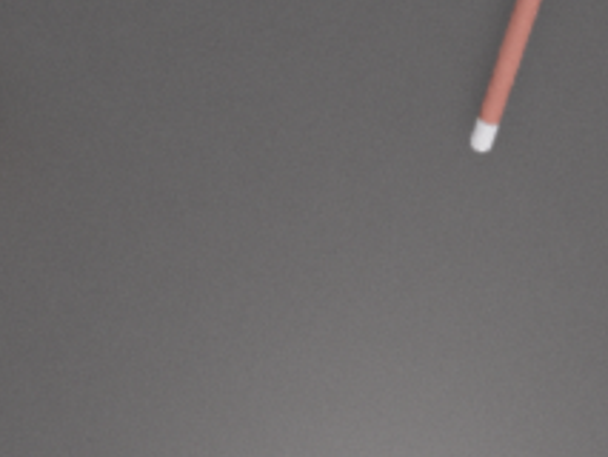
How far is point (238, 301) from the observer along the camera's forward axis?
479mm

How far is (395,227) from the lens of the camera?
444mm

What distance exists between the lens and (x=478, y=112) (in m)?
0.409

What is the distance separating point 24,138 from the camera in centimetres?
45.1
